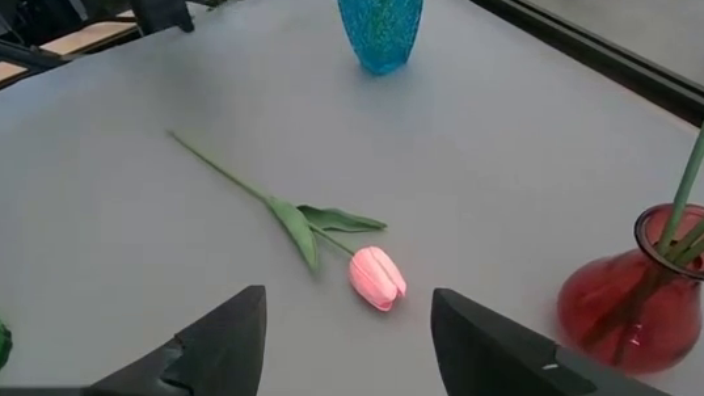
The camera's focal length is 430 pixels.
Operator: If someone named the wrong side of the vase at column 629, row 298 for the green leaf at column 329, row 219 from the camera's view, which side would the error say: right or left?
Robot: Right.
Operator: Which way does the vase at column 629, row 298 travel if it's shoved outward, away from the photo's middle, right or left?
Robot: Right.
